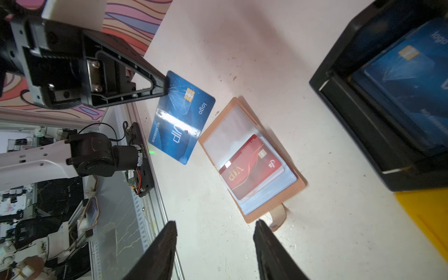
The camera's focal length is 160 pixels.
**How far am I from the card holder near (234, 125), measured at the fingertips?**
Roughly 17.9 centimetres.

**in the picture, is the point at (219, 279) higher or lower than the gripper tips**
Lower.

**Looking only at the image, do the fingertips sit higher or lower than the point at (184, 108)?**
Lower.

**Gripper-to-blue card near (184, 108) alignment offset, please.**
Left: 3.0 centimetres / up: 4.2 centimetres.

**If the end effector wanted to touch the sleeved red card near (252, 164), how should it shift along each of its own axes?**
Right: 5.7 centimetres / down: 4.7 centimetres / forward: 12.7 centimetres.

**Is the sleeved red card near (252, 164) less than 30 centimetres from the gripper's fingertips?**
Yes.

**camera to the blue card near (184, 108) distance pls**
Roughly 16.0 centimetres.

